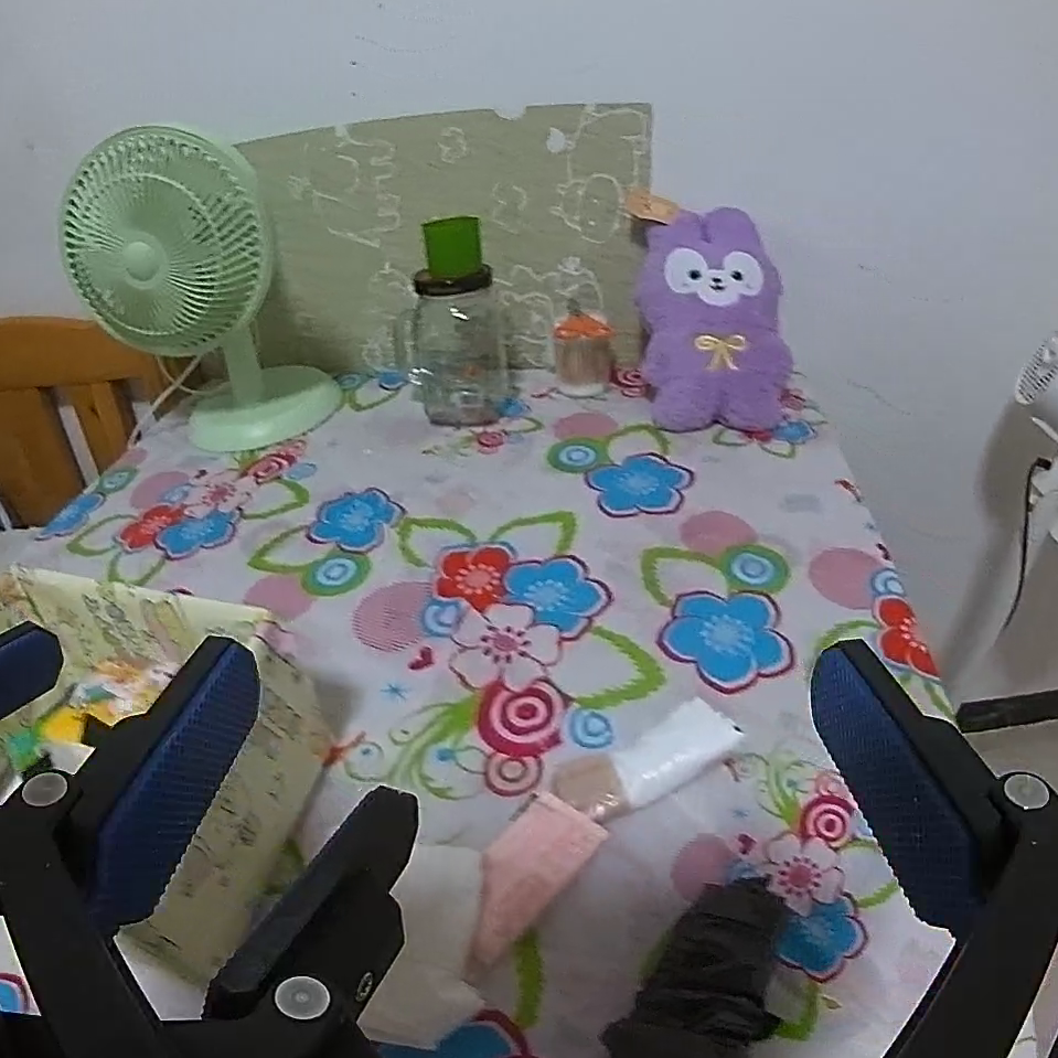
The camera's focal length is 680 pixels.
the purple plush width, estimated: 5.0 inches
which nearer the white folded cloth at x=435, y=900 vs the yellow fabric box: The white folded cloth
